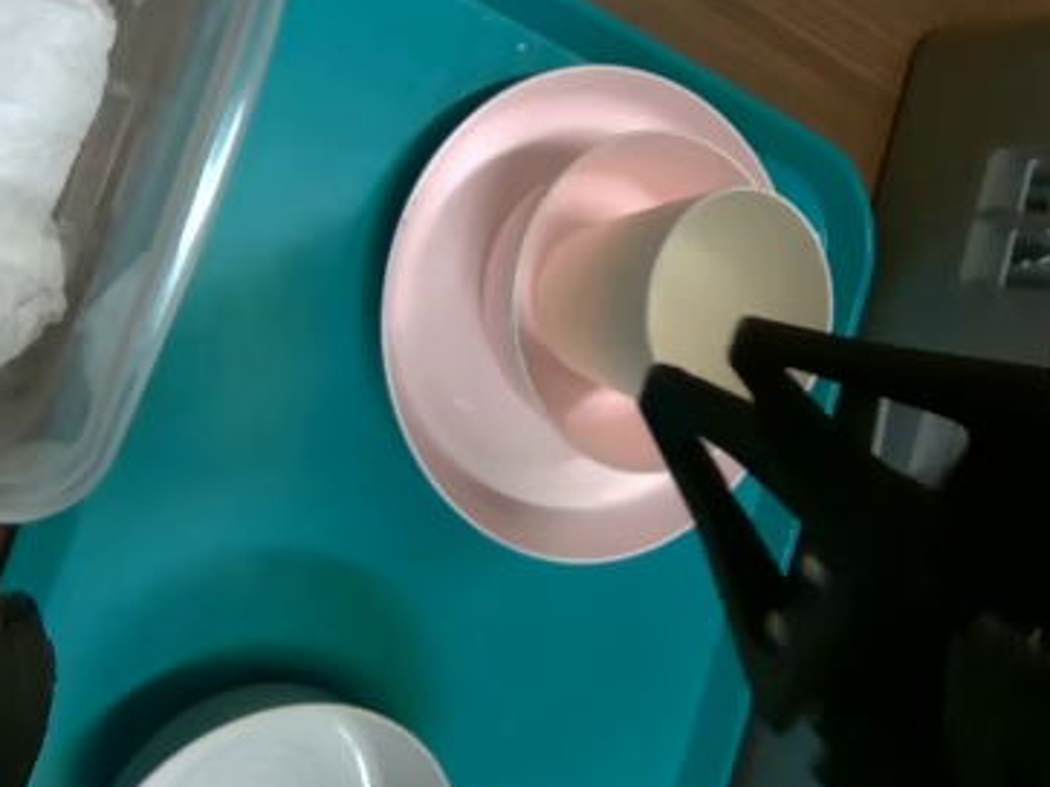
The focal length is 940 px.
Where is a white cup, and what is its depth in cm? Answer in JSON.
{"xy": [652, 284], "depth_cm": 27.4}
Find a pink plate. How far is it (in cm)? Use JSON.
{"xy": [574, 510], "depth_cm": 36.6}
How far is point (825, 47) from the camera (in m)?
0.43
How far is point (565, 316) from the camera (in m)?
0.31
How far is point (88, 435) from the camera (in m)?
0.20
